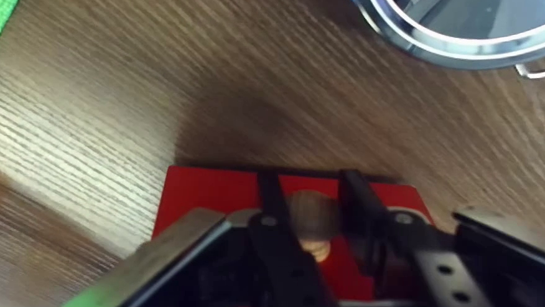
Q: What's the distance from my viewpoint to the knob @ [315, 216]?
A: 160 mm
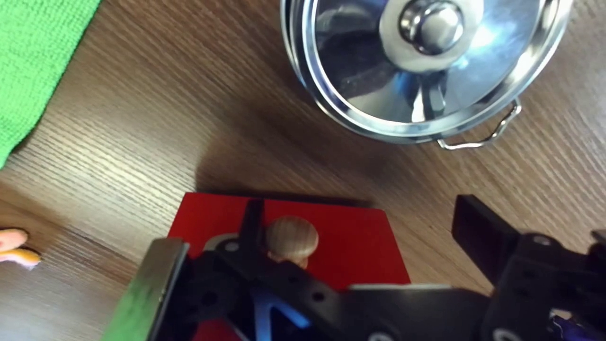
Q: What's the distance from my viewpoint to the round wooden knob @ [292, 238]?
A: 168 mm
